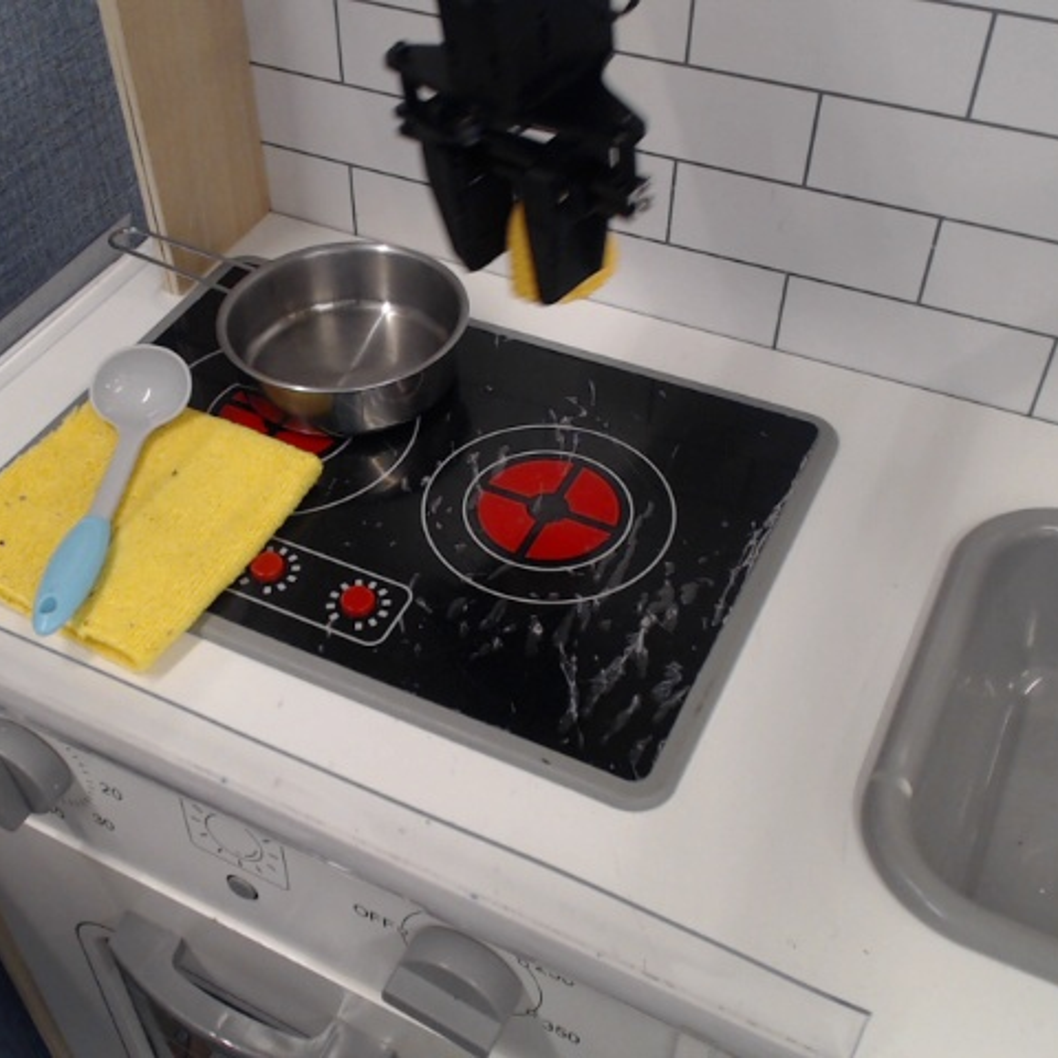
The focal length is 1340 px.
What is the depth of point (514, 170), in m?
0.416
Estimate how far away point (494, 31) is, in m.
0.373
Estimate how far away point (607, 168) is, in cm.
39.4
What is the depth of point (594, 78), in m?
0.396
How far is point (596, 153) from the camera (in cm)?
39.5
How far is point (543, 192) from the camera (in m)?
0.396
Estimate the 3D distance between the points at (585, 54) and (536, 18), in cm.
2.6
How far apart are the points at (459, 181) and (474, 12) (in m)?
0.066
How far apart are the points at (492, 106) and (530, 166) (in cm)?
2.3
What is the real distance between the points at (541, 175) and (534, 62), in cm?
3.1
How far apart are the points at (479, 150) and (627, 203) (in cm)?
6.1
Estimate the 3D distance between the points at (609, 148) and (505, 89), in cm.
3.7
